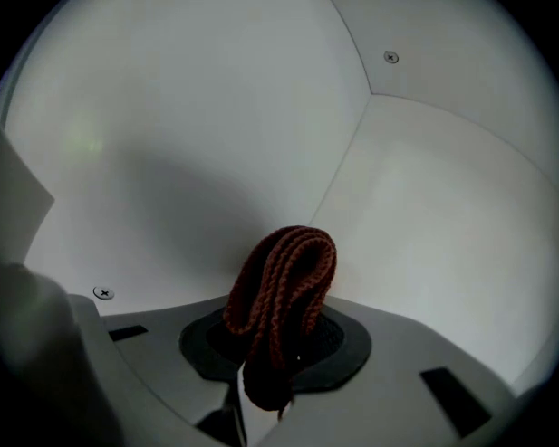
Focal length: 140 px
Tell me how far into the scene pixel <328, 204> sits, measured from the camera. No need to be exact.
That's 15 cm.
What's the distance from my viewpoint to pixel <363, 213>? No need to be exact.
Its depth is about 13 cm.
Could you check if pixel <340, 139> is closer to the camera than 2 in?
No.
